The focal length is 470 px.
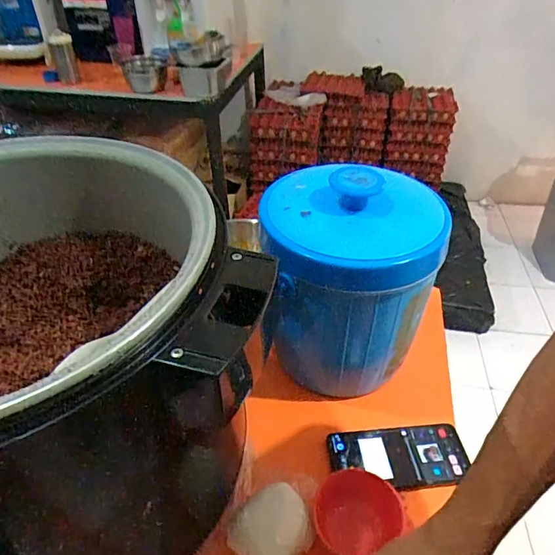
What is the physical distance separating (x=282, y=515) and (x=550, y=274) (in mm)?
2095

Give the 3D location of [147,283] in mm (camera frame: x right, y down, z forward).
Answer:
(-149, 7, 534)

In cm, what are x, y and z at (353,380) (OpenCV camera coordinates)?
(10.0, 13.4, 60.6)

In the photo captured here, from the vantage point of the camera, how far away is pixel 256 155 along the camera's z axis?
2.205m

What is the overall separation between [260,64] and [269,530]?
2.224m

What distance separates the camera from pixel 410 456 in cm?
56.0

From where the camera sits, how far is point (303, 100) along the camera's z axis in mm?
2371

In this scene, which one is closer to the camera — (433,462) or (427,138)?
(433,462)

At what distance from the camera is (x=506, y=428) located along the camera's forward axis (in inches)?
15.03

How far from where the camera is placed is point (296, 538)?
45.5cm

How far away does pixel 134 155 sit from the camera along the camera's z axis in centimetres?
47.6

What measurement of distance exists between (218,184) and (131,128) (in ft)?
1.875

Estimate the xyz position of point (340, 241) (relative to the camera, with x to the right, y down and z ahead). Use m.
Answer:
(0.068, -0.038, 0.501)

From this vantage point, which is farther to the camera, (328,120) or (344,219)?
(328,120)

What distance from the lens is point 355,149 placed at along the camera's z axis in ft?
7.556

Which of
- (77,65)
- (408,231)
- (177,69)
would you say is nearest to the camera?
(408,231)

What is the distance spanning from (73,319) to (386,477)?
1.340 feet

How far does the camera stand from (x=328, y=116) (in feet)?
7.414

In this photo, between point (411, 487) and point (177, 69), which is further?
point (177, 69)

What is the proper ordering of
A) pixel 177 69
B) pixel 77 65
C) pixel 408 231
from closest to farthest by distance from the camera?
pixel 408 231 → pixel 177 69 → pixel 77 65

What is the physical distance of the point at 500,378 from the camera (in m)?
1.747

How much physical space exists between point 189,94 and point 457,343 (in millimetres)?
1546

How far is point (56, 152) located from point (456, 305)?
1.800 meters
